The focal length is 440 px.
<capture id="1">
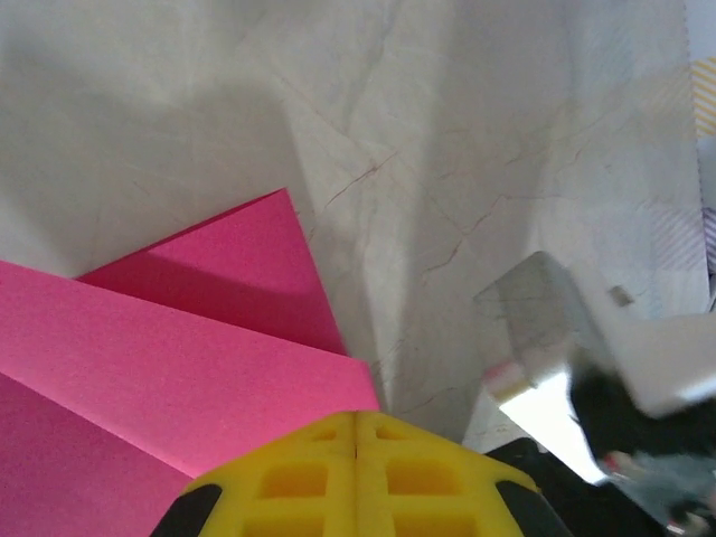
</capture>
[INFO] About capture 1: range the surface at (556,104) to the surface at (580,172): 47 mm.
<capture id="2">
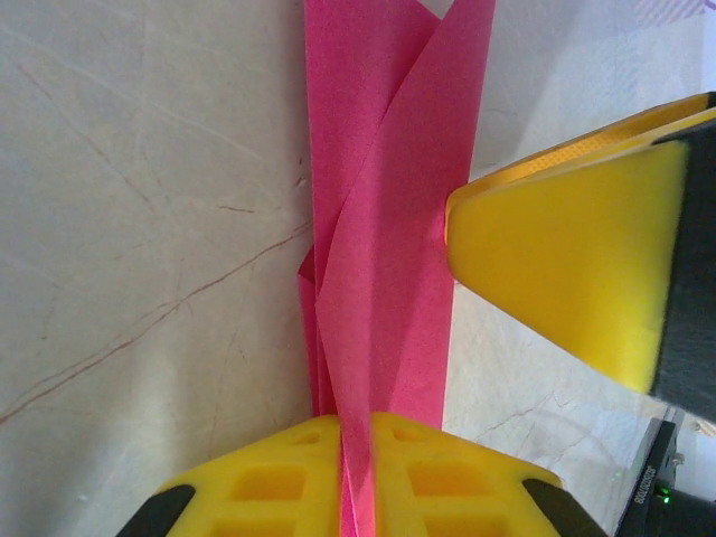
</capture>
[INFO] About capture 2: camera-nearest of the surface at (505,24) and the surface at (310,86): The surface at (310,86).
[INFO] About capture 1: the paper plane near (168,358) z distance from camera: 101 mm.
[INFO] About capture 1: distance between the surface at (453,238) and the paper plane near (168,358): 123 mm.
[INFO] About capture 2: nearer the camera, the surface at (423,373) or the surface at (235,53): The surface at (235,53).
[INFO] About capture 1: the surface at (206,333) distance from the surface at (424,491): 63 mm.
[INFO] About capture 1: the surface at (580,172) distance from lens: 270 mm.
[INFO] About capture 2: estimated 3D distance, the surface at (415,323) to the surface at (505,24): 104 mm.
